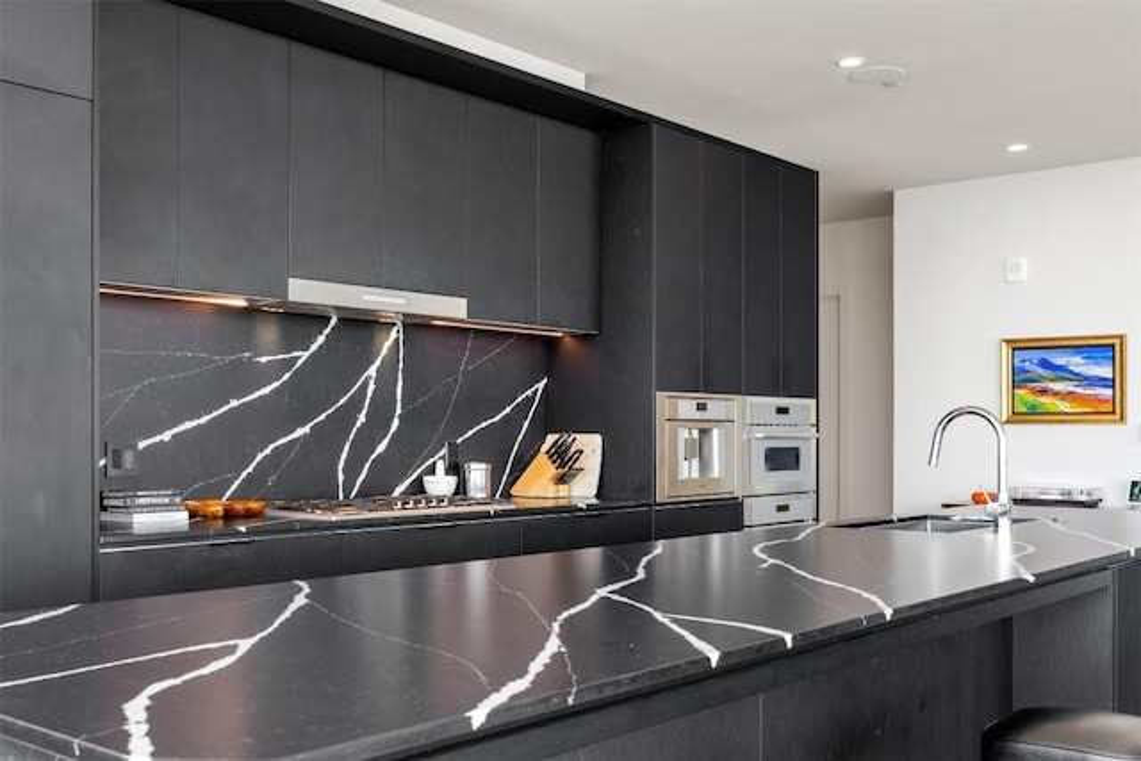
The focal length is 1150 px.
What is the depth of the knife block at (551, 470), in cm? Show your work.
Edge pixels: (511, 487), (599, 486)
Actual size ≈ 38.4 cm
Apparent size = √((599 − 511)² + (487 − 486)²) = 88 px
Distance = focal length × actual size ÷ apparent size = 1150 × 38.4 ÷ 88 = 501.8 cm
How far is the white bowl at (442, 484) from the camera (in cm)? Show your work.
Edge pixels: (422, 486), (458, 486)
Actual size ≈ 14.3 cm
Apparent size = 458 − 422 = 36 px
Distance = focal length × actual size ÷ apparent size = 1150 × 14.3 ÷ 36 = 456.8 cm
